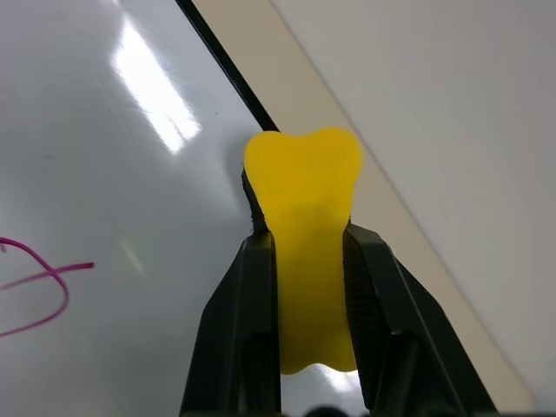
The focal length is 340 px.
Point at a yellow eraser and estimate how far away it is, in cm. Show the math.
Pixel: (304, 251)
Opposite edges: (302, 135), (312, 363)
Span in the image = √((312 - 302)² + (363 - 135)²) = 228 px
True span ≈ 6.5 cm
Distance from the camera = focal length · true span / span in the image = 340 · 6.5 / 228 = 9.7 cm
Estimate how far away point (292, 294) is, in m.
0.09
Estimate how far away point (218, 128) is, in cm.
12.7
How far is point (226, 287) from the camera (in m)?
0.07
